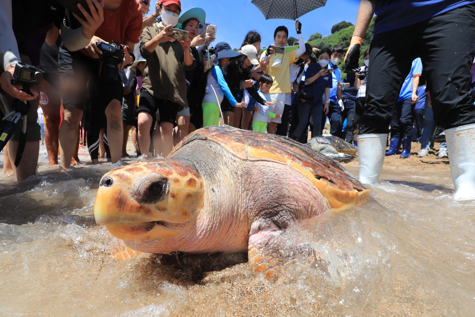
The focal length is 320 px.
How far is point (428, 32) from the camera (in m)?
1.873
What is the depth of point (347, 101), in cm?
556.2
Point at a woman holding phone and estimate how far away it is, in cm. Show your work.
Pixel: (315, 94)
Opposite edges: (297, 141), (326, 47)
Apparent size = √((326 − 297)² + (141 − 47)²) = 98 px
True size ≈ 146.9 cm
Depth = focal length × true size / apparent size = 320 × 146.9 / 98 = 479.7 cm
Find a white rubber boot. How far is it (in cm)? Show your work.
Pixel: (371, 156)
Opposite edges: (367, 183), (373, 134)
Apparent size = √((373 − 367)² + (183 − 134)²) = 49 px
True size ≈ 33.3 cm
Depth = focal length × true size / apparent size = 320 × 33.3 / 49 = 217.5 cm
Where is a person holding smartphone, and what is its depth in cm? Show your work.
Pixel: (280, 70)
Opposite edges: (271, 133), (286, 27)
Apparent size = √((286 − 271)² + (133 − 27)²) = 107 px
True size ≈ 143.8 cm
Depth = focal length × true size / apparent size = 320 × 143.8 / 107 = 430.1 cm
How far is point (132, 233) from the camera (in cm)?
125.8
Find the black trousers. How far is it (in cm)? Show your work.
Pixel: (402, 119)
Opposite edges: (399, 137), (405, 99)
Apparent size = √((405 − 399)² + (137 − 99)²) = 38 px
True size ≈ 53.6 cm
Depth = focal length × true size / apparent size = 320 × 53.6 / 38 = 451.4 cm
